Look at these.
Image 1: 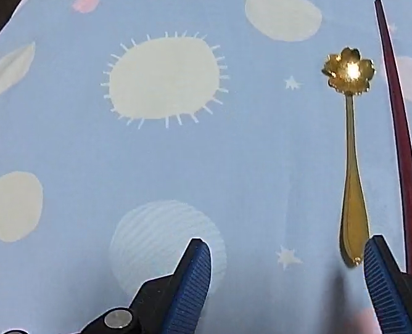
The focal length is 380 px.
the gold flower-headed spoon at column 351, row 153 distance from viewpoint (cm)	17
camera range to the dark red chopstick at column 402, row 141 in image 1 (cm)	17
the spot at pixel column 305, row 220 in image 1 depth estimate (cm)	16
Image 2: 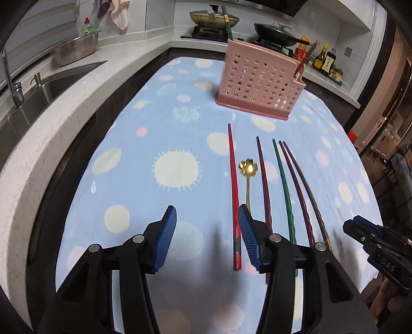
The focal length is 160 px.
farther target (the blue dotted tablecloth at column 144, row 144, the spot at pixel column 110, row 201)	blue dotted tablecloth at column 144, row 144
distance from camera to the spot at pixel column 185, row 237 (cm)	16
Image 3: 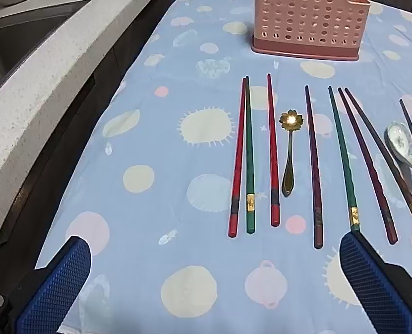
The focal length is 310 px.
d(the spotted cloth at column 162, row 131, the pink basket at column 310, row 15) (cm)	28
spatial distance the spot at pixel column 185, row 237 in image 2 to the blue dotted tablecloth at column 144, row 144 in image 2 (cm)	15
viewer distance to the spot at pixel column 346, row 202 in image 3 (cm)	28
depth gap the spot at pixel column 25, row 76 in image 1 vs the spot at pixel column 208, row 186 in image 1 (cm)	4
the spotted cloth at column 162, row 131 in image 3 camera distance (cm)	35
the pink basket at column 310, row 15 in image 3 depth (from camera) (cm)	39
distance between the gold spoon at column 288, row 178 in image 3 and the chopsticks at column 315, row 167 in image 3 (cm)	4
